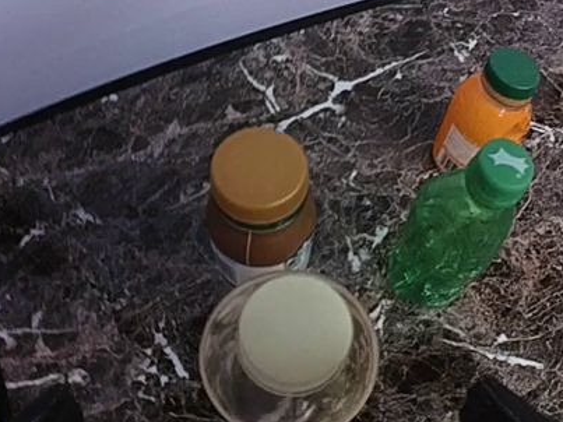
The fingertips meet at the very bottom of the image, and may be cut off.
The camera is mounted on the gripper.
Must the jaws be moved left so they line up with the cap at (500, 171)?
No
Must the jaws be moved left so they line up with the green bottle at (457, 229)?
No
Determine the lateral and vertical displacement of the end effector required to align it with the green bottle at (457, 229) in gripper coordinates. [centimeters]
Move 9.7 centimeters to the right and 4.1 centimeters down.
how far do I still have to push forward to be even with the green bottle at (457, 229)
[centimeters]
Around 13.6 centimeters to go.
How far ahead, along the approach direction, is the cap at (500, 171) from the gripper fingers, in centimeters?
11.9 centimeters in the pointing direction.
